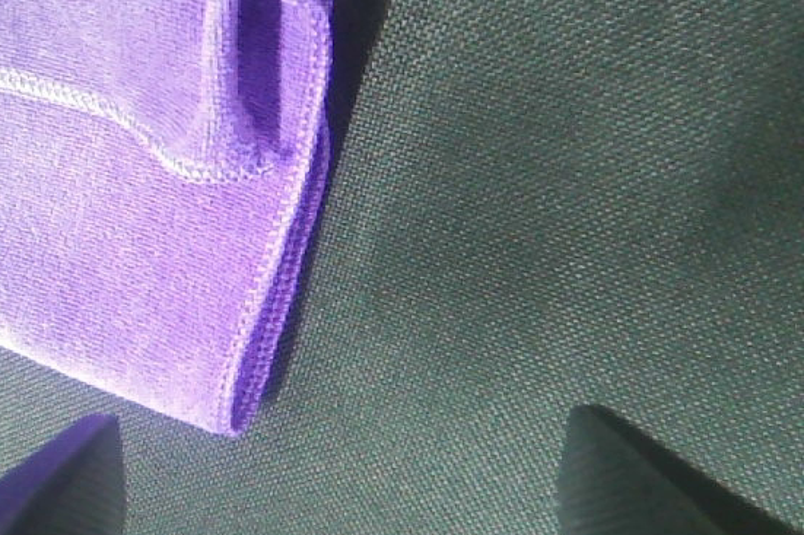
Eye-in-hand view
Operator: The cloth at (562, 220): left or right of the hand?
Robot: right
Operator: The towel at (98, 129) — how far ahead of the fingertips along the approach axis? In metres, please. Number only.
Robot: 0.087
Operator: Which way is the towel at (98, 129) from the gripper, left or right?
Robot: left
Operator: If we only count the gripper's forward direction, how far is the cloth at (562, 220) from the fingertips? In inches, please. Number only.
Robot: 2.6
